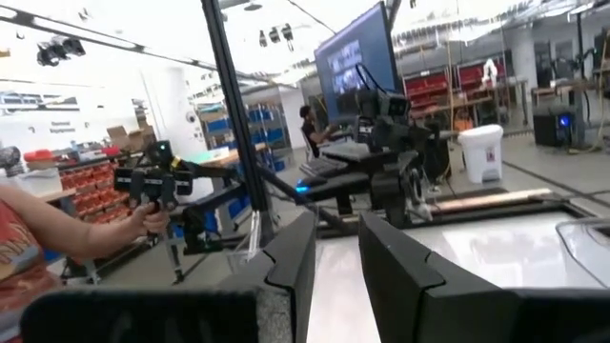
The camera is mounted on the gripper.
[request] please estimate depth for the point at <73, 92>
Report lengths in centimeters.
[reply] 408.4 cm
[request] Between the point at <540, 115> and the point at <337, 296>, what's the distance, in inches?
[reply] 197.1 in
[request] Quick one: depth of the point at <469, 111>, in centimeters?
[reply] 493.3 cm
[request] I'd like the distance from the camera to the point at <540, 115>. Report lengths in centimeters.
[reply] 426.3 cm
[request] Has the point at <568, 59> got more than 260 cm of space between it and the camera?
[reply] yes
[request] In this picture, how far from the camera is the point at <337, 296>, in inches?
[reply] 22.1 in
